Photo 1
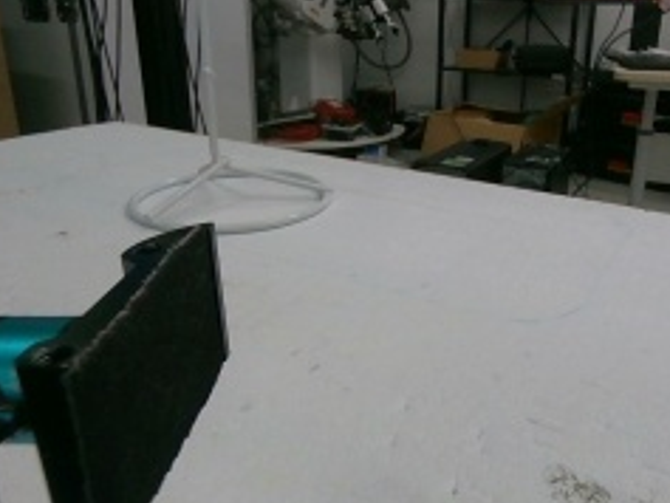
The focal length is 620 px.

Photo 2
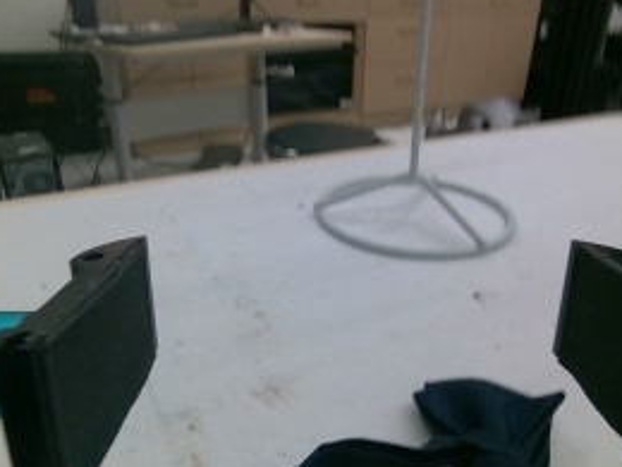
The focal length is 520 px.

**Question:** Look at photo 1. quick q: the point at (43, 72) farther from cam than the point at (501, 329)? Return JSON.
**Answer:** {"estimate": true}

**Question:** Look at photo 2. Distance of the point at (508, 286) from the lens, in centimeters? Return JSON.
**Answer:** {"estimate_cm": 28.6}

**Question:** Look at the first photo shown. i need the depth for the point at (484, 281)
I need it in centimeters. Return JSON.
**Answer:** {"estimate_cm": 31.0}

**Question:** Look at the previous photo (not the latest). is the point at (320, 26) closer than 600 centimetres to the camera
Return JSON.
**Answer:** {"estimate": true}

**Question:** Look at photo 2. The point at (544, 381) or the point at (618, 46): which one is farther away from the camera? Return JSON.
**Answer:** {"estimate": "point at (618, 46)"}

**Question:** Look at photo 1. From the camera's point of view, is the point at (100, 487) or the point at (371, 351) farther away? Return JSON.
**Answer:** {"estimate": "point at (371, 351)"}

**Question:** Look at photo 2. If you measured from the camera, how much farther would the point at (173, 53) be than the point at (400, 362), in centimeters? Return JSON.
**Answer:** {"estimate_cm": 111.3}

